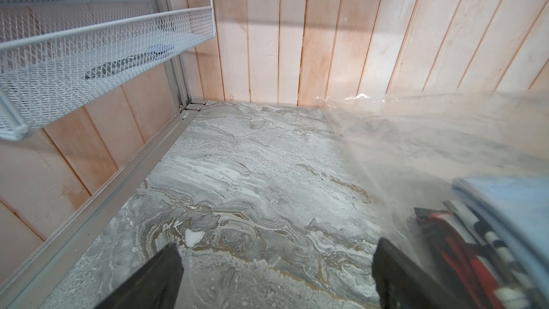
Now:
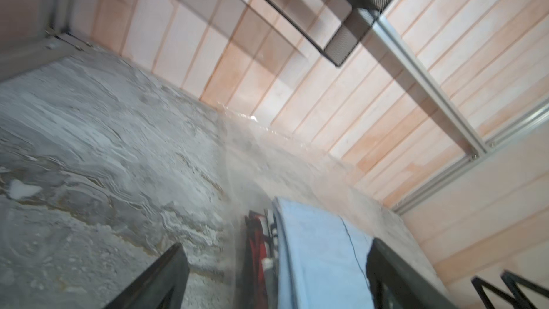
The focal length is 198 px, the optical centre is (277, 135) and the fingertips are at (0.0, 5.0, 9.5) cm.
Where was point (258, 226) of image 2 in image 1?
[449, 230]
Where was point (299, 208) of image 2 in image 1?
[518, 186]
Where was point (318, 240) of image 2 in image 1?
out of view
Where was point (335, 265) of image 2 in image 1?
out of view
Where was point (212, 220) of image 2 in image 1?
[368, 232]
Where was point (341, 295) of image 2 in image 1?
out of view
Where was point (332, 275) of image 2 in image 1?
out of view
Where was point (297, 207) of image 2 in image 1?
[513, 186]
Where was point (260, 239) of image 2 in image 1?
[465, 252]
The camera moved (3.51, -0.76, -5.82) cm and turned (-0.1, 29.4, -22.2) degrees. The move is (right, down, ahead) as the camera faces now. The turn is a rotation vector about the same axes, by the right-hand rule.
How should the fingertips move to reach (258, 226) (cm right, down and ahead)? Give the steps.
Same point in image 1: (449, 230)
Lens distortion: small
Without the rotation = (449, 230) rotated by (0.1, -29.4, 22.2) degrees = (284, 240)
Disparity in x = 284 - 258 = 26 px
Pixels from centre = 284 - 277 = 7 px
Depth = (focal length * move right - pixels from centre * move ahead) / disparity = (198 * 3.51 - 7 * (-5.82)) / 26 = (694.98 - (-40.74)) / 26 = 735.72 / 26 = 28.3 cm
Right of the camera: about -2.7 cm
Down from the camera: about 12.1 cm
From the fingertips = (right, down, depth) - fingertips = (-2.7, 12.1, 28.3) - (0.0, 5.0, 9.5) = (-2.7, 7.1, 18.8) cm
Is that point where the fingertips would close? no
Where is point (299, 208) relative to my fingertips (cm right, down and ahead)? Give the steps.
Same point in image 1: (518, 186)
Lens distortion: small
Without the rotation = (518, 186) rotated by (0.1, -29.4, 22.2) degrees = (333, 215)
Disparity in x = 333 - 299 = 34 px
Pixels from centre = 333 - 277 = 56 px
Depth = (focal length * move right - pixels from centre * move ahead) / disparity = (198 * 3.51 - 56 * (-5.82)) / 34 = (694.98 - (-325.92)) / 34 = 1020.9 / 34 = 30.0 cm
Right of the camera: about 3.3 cm
Down from the camera: about 10.3 cm
From the fingertips = (right, down, depth) - fingertips = (3.3, 10.3, 30.0) - (0.0, 5.0, 9.5) = (3.3, 5.3, 20.5) cm
Is that point where the fingertips would close? no
